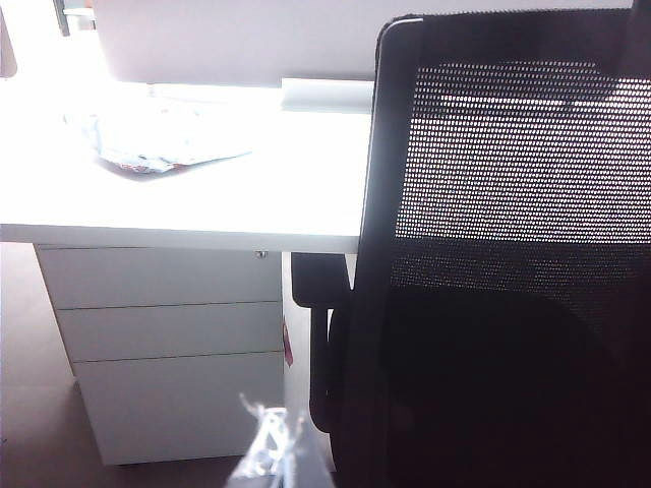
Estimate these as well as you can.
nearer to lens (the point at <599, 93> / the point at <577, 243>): point at <599, 93>
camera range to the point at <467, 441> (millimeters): 643
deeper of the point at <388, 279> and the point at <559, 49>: point at <388, 279>
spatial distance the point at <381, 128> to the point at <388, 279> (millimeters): 175
